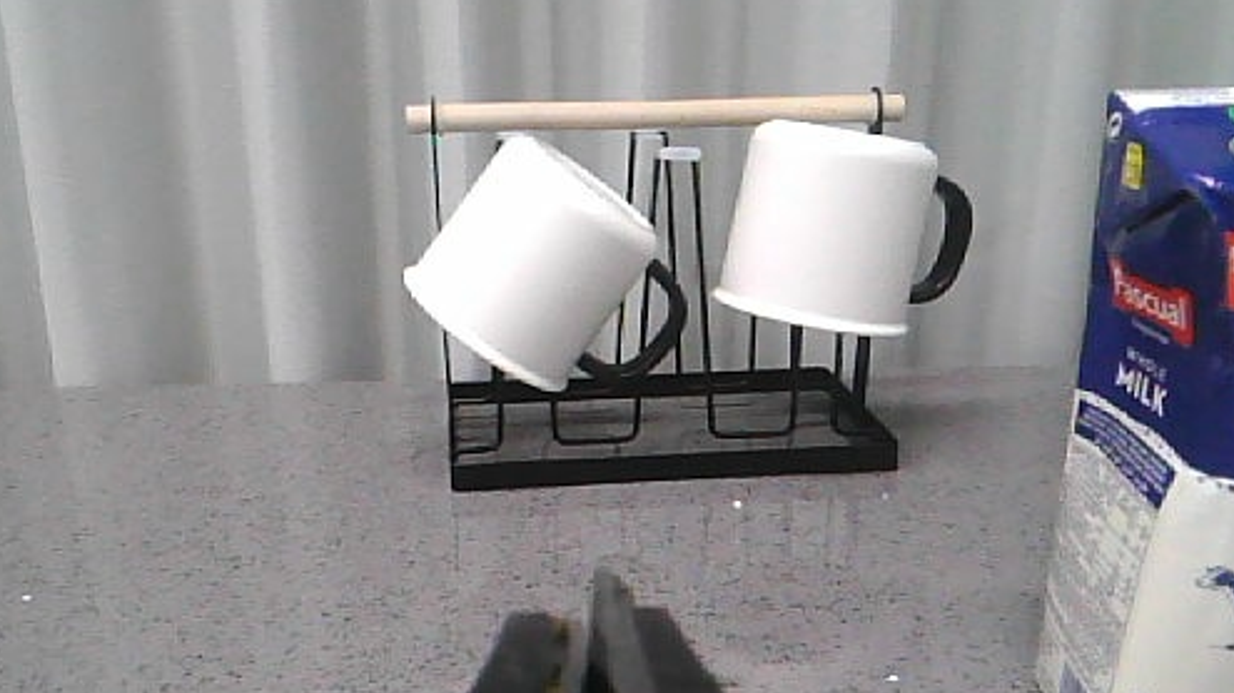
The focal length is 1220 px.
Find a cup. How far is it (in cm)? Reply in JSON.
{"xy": [833, 203], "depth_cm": 54.4}
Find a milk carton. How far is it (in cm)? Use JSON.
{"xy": [1210, 589], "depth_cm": 34.0}
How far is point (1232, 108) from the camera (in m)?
0.33
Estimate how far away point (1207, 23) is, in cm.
73.7
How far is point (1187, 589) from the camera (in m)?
0.34
